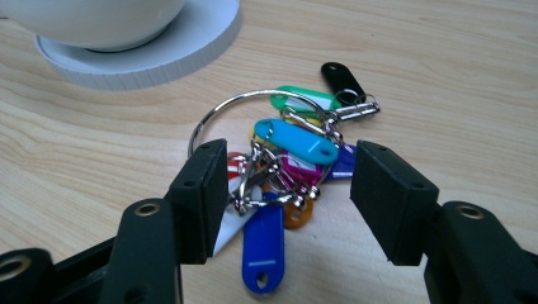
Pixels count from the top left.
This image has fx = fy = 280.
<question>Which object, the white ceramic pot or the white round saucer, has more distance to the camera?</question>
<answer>It would be the white round saucer.</answer>
